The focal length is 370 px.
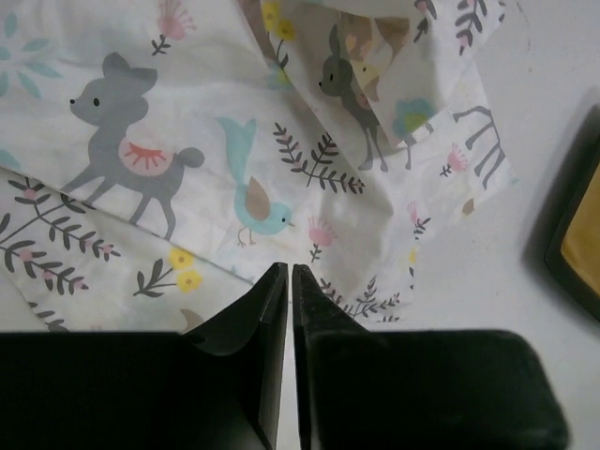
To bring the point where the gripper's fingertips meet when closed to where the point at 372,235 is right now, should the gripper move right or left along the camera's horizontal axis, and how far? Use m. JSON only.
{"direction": "right", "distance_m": 0.056}

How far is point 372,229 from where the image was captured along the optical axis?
10.38 inches

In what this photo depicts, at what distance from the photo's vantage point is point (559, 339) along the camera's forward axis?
374 millimetres

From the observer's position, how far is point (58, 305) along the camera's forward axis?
7.46 inches

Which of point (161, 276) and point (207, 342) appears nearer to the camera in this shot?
point (207, 342)

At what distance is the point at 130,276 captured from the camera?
202 mm

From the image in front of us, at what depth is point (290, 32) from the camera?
0.23 metres

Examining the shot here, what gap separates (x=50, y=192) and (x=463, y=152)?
0.28 metres

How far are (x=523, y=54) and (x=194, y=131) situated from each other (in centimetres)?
29.4

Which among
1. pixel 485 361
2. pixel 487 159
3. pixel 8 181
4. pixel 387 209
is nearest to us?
pixel 485 361

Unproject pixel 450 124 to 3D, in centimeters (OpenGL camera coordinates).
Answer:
(11.7, 8.4, -28.8)

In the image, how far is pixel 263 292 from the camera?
4.44 inches

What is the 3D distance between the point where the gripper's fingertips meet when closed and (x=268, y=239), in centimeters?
8.6

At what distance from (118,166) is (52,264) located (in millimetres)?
61

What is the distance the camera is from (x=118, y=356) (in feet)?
0.11

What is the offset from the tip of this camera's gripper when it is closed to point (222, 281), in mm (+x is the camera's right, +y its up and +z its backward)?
(-43, -15, -74)

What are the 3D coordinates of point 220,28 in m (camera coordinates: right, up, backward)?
(-0.048, 0.118, -0.212)

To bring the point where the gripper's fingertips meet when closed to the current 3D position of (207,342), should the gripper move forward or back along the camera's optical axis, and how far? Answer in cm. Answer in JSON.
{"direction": "back", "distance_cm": 7.9}

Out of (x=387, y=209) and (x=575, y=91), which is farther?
(x=575, y=91)

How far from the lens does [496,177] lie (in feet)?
1.03

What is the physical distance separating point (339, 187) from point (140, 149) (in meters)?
0.13

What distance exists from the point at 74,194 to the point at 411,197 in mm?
218

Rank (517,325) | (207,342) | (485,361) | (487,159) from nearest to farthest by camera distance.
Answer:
(485,361), (207,342), (487,159), (517,325)

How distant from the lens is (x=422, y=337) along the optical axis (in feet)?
0.11

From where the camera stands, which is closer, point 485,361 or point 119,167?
point 485,361

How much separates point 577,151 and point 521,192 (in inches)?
3.62

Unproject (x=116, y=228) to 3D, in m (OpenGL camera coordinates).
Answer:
(-0.101, 0.001, -0.197)
